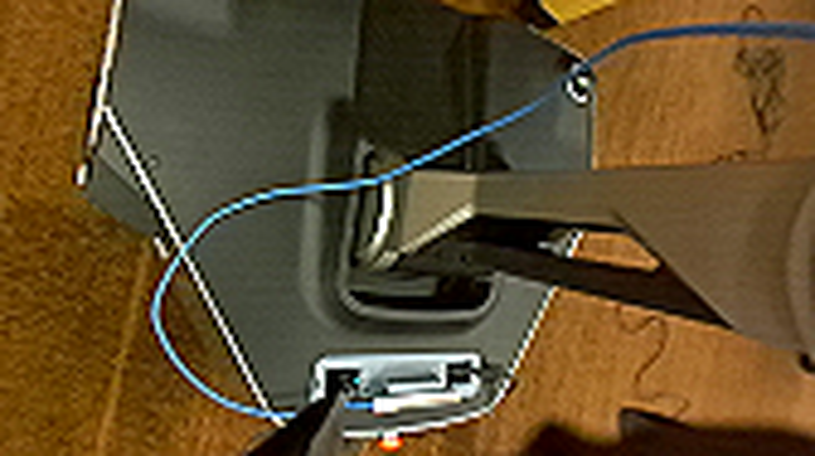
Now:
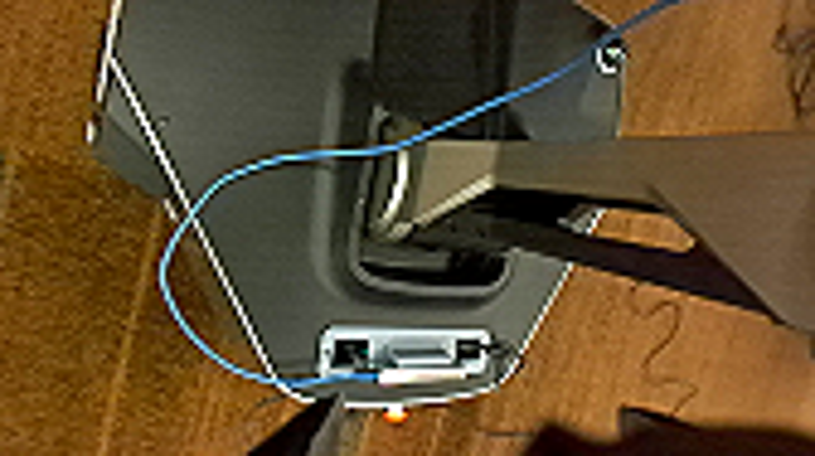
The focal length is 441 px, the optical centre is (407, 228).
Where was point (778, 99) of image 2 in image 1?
[743, 118]
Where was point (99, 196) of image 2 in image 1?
[87, 235]
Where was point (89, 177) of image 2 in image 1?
[77, 215]
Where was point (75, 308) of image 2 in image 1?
[61, 349]
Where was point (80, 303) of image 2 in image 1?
[67, 344]
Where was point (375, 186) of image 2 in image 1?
[361, 218]
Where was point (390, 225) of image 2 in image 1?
[377, 255]
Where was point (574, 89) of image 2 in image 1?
[548, 119]
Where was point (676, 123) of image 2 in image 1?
[648, 144]
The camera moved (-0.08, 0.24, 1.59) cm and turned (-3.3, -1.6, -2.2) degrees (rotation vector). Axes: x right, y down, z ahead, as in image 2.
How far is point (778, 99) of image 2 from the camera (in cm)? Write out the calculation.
In image 1: (743, 118)
Lens distortion: small
Corrected for the turn = (743, 118) rotated by (3.3, 1.6, 2.2) degrees = (773, 102)
Parallax in x = 773 − 778 = -5 px, too small to triangulate
Depth by eye ≈ 146.3 cm
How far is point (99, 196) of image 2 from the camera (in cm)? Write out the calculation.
In image 1: (87, 235)
Lens distortion: small
Corrected for the turn = (87, 235) rotated by (3.3, 1.6, 2.2) degrees = (105, 198)
Parallax in x = 105 − 99 = 6 px, too small to triangulate
Depth by eye ≈ 62.0 cm
